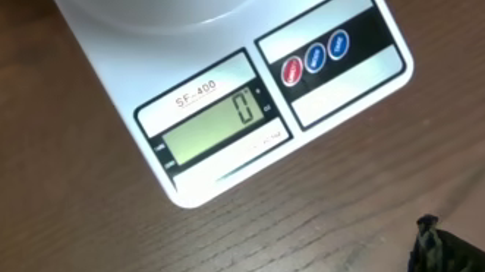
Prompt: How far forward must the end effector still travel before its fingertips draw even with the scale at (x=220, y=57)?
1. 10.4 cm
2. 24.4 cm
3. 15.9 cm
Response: 3

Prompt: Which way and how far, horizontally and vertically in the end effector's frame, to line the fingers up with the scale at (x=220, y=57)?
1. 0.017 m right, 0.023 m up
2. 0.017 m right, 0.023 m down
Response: 2

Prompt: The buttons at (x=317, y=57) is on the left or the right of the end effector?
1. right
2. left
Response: 1

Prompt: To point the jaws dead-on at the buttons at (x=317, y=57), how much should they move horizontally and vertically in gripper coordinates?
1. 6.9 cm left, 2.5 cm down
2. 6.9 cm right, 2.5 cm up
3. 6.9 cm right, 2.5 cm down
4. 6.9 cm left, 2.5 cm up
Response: 3

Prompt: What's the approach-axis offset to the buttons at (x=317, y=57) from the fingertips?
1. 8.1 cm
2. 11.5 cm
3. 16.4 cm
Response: 3

